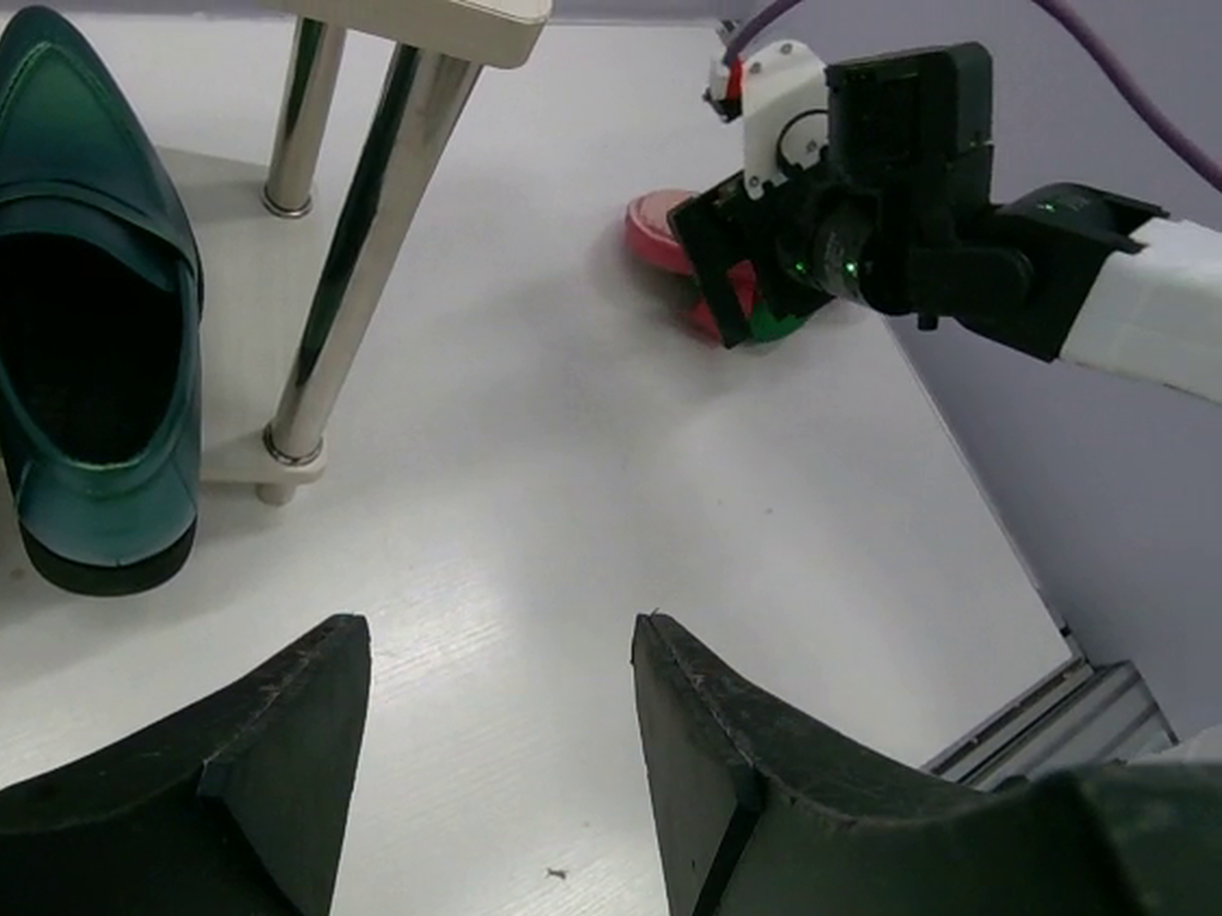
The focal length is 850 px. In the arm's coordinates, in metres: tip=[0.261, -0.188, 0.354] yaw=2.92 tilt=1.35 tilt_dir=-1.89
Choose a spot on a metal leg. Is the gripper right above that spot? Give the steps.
Metal leg: at (428, 87)
Spot straight below the gripper: (262, 825)
Error right in the picture ≈ -0.014 m (measured parallel to the ground, though from here the point appears right of the landing spot)
Error up in the picture ≈ 0.162 m
Picture right, in the arm's axes = (cos(yaw), sin(yaw)) = (cos(2.92), sin(2.92)) = (-0.976, 0.220)
Picture up, in the arm's axes = (-sin(yaw), cos(yaw)) = (-0.220, -0.976)
Move = error right * picture right + error up * picture up = -0.014 * (-0.976, 0.220) + 0.162 * (-0.220, -0.976) = (-0.022, -0.161) m
Goal = tip + move = (0.261, -0.188) + (-0.022, -0.161) = (0.239, -0.349) m
Distance to move = sqrt((-0.022)^2 + (-0.161)^2) = 0.162 m
Lined up (within 0.02 m)? 0.162 >= 0.02, so no
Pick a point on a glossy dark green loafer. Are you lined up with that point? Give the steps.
Glossy dark green loafer: at (81, 259)
Spot straight below the gripper: (262, 825)
Error right in the picture ≈ -0.118 m
Error up in the picture ≈ 0.205 m
Picture right, in the arm's axes = (cos(yaw), sin(yaw)) = (cos(2.92), sin(2.92)) = (-0.976, 0.220)
Picture up, in the arm's axes = (-sin(yaw), cos(yaw)) = (-0.220, -0.976)
Move = error right * picture right + error up * picture up = -0.118 * (-0.976, 0.220) + 0.205 * (-0.220, -0.976) = (0.070, -0.226) m
Goal = tip + move = (0.261, -0.188) + (0.070, -0.226) = (0.331, -0.414) m
Distance to move = sqrt(0.070^2 + (-0.226)^2) = 0.237 m
Lined up (within 0.02 m)? 0.237 >= 0.02, so no
